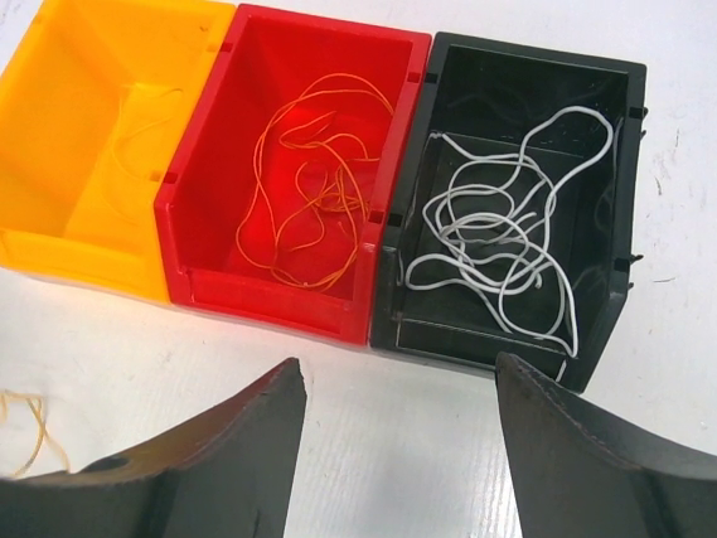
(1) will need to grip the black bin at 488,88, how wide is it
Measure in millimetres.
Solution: 117 millimetres
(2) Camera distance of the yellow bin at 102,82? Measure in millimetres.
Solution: 343 millimetres
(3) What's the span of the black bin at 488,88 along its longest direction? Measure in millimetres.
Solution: 180 millimetres
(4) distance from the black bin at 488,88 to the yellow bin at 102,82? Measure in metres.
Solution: 0.269 metres
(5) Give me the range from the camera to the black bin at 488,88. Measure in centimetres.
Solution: 29.9 centimetres
